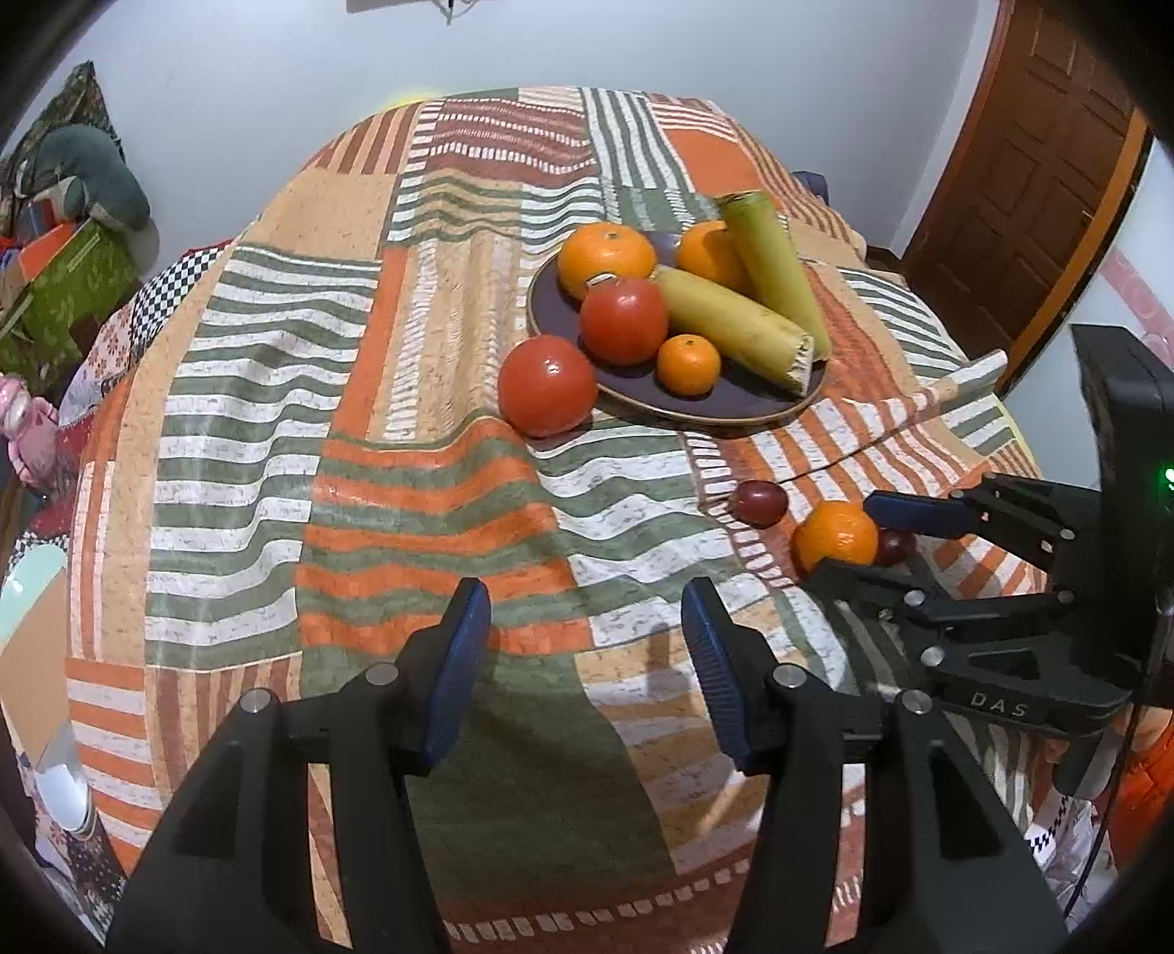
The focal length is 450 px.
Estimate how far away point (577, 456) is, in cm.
20.8
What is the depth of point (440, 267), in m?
0.293
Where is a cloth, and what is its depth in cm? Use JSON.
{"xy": [303, 465], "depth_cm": 18.2}
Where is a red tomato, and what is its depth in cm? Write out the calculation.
Pixel: (548, 389)
Edges: (547, 335), (547, 436)
Span in pixels = 436 - 335 = 101 px
Actual span ≈ 4.7 cm
Depth = focal length · actual span / span in pixels = 450 · 4.7 / 101 = 20.9 cm
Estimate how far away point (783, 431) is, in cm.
22.6
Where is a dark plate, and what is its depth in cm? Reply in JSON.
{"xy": [739, 398], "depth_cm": 23.9}
